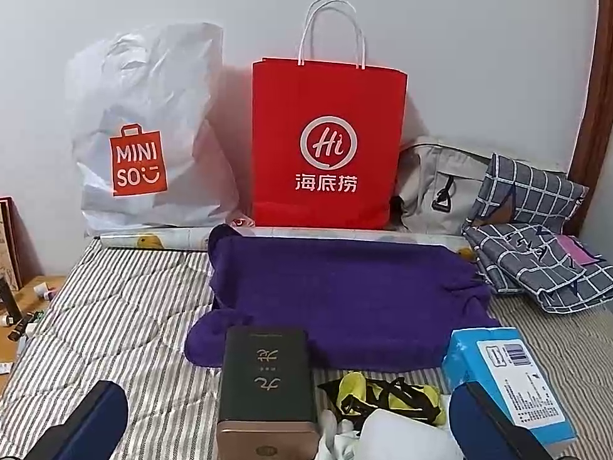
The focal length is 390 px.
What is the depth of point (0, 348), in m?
0.588
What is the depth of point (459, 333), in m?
0.377
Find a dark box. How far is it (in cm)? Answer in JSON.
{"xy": [266, 425], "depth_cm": 27.7}
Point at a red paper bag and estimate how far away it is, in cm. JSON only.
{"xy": [328, 122], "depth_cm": 53.5}
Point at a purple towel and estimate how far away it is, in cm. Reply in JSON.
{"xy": [370, 304], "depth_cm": 49.4}
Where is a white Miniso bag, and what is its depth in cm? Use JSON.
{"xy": [151, 162], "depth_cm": 50.3}
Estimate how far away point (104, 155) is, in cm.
50.8
